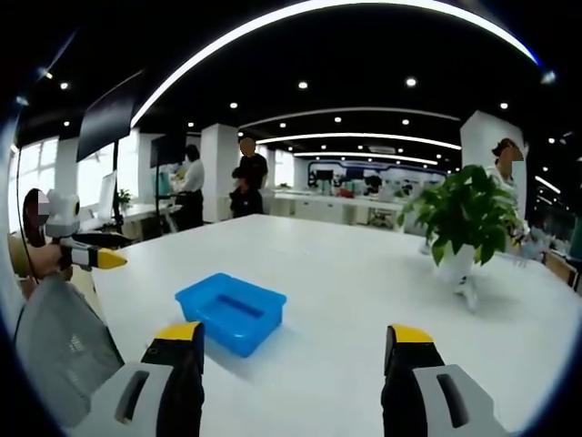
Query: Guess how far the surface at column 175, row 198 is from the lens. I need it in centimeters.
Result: roughly 212.0cm
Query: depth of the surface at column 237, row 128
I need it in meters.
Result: roughly 3.861m
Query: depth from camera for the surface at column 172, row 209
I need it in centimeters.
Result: roughly 196.8cm
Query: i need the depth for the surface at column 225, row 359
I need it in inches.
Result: roughly 8.7in
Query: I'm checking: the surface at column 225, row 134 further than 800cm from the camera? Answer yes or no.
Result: no
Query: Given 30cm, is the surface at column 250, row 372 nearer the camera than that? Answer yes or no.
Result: yes
